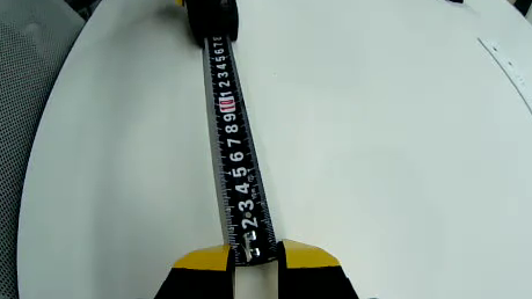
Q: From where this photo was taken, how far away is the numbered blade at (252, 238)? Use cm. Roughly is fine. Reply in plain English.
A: Seen from the camera, the numbered blade at (252, 238) lies at a depth of 12 cm.
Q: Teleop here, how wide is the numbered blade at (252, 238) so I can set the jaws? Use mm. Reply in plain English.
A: Edge to edge, the numbered blade at (252, 238) spans 25 mm.
